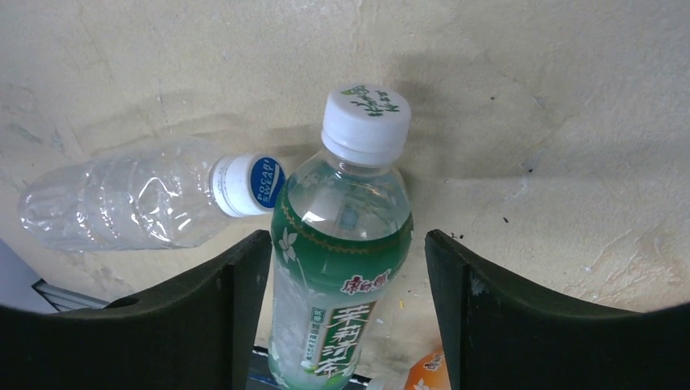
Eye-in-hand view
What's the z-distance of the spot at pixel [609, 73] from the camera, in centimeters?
11.8 cm or so.

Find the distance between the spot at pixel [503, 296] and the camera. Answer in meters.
It's 0.079 m away.

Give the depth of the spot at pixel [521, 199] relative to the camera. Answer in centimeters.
About 15.9 cm from the camera.

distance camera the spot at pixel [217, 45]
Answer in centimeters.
It's 16.9 cm away.

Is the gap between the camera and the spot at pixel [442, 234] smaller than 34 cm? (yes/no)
yes

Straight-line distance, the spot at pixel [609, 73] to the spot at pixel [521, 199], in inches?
Best guess: 2.4 in.

